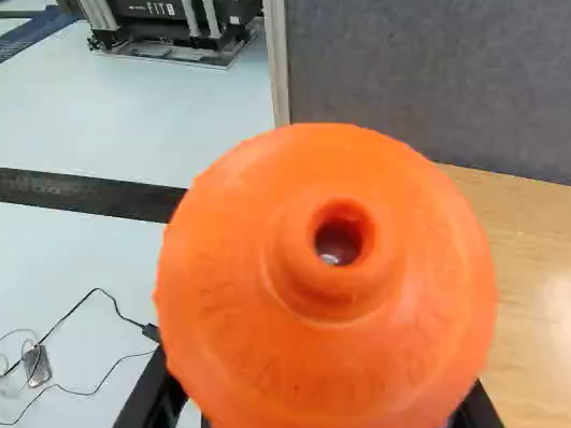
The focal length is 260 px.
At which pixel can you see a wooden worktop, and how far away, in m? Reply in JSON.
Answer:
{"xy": [565, 286], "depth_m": 0.459}

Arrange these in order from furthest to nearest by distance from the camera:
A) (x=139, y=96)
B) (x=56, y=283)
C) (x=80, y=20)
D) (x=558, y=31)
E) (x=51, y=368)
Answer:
(x=80, y=20) → (x=139, y=96) → (x=56, y=283) → (x=51, y=368) → (x=558, y=31)

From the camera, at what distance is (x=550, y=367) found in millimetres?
378

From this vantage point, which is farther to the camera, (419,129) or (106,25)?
(106,25)

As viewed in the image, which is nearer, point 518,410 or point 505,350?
point 518,410

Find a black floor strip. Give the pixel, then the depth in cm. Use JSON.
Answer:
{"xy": [66, 190], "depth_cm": 173.9}

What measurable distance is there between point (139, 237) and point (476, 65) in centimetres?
161.9

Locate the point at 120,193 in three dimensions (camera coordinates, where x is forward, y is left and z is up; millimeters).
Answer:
(1706, 1019, 127)

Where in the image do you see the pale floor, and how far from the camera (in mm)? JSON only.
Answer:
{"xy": [55, 254], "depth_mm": 1469}

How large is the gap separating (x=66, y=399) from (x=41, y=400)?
106mm

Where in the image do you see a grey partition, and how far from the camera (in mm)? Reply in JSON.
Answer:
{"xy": [441, 59], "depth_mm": 545}

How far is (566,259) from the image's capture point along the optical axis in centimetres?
49.4

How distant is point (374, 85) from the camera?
0.628 metres

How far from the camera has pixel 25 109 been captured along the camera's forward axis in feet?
7.889

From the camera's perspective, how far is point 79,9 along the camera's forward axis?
270.4 centimetres

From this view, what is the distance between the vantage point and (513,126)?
589mm

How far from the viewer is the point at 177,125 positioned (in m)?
2.121

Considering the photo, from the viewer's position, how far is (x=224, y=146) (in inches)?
75.88

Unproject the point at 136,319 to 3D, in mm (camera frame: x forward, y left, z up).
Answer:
(1209, 682, -487)

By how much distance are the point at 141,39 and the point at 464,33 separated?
134.34 inches

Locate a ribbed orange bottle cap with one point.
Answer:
[328, 383]

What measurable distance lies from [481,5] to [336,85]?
317 mm

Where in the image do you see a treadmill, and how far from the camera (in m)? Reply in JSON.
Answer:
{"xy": [173, 6], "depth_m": 2.394}
